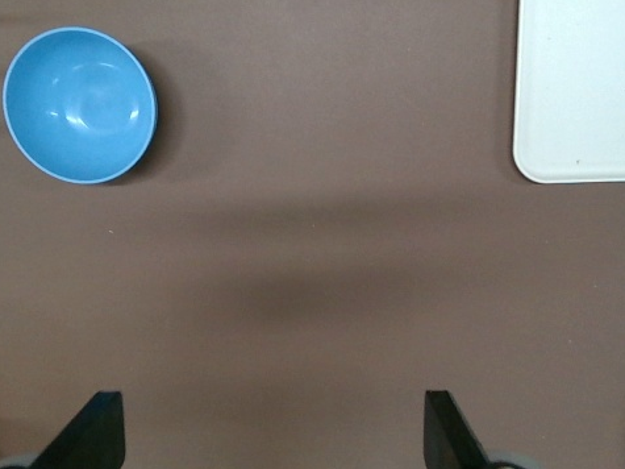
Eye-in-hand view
What's the depth of the spot at column 211, row 113 in this frame? Answer: 0.489m
Compute the depth of the spot at column 523, row 191 in camera coordinates. Answer: 0.504m
What is the distance between the spot at column 113, row 145 and the spot at column 233, row 285, measured point to point? Answer: 0.183m
Depth of the spot at column 233, row 285 from the viewer? Answer: 0.532m
Are the camera and the spot at column 213, row 369 separated by more than 0.4m? Answer: yes
Of the spot at column 26, row 107 and the spot at column 451, row 353, which one is farther from the camera? Answer: the spot at column 451, row 353
